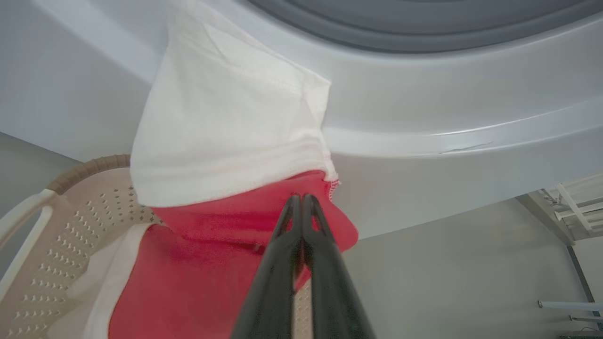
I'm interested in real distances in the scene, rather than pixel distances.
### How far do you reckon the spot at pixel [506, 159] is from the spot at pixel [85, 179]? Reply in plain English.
About 34.7 centimeters, straight-line.

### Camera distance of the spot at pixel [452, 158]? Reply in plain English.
19.4 centimeters from the camera.

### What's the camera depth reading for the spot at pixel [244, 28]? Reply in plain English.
I'd say 15.9 centimeters.

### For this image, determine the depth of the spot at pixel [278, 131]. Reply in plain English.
Close to 17.4 centimeters.

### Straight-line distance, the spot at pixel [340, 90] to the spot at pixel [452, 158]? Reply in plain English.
Around 11.2 centimeters, point to point.

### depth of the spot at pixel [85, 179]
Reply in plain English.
Looks like 18.7 centimeters.

